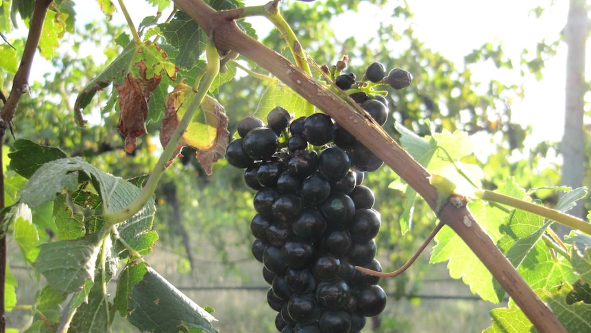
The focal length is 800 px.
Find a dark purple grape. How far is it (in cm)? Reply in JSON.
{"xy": [260, 143], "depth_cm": 32.8}
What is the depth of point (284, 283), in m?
0.334
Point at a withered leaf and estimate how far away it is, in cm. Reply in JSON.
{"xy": [199, 127], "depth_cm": 37.3}
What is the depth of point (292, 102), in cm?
38.4
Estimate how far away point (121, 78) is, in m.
0.382
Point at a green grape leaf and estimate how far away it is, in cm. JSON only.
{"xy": [467, 257], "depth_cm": 41.8}
